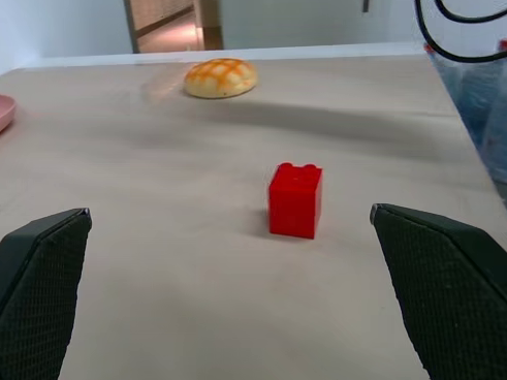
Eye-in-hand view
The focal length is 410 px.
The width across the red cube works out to 3.3 cm.
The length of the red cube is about 4.7 cm.
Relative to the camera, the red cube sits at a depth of 26.1 cm.
